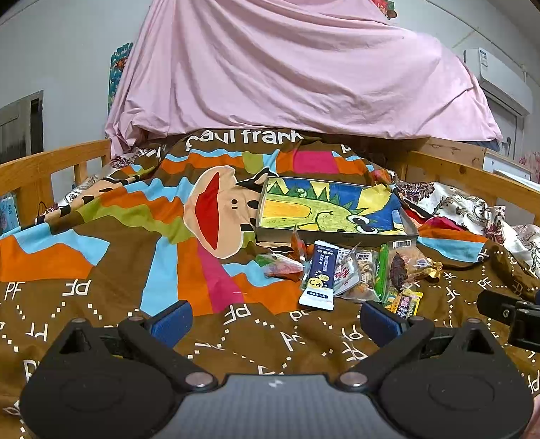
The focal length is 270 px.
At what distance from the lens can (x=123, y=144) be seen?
0.86 metres

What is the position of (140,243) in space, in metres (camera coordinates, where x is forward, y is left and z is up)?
(0.379, 0.205, -0.036)

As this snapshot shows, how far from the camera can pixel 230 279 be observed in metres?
0.35

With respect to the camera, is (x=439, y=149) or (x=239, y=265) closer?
(x=239, y=265)

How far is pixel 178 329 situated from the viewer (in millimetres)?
109

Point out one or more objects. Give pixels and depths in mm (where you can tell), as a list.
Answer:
- dark blue stick pack [319, 275]: 375 mm
- brown patterned blanket [98, 262]

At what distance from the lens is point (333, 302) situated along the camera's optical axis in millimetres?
333

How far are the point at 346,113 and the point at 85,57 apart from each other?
132.2 centimetres

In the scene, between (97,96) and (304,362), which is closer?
(304,362)

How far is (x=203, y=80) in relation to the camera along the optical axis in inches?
35.86

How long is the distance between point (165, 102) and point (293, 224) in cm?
74.4

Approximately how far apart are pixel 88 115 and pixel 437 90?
1.57 metres

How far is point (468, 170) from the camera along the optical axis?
597 millimetres

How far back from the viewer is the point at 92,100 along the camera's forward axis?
100.6cm

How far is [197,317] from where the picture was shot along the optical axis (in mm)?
277

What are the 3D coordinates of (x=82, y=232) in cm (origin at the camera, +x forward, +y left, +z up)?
(32.8, 28.7, -1.5)

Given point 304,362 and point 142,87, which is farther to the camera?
point 142,87

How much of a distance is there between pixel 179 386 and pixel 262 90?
98.2cm
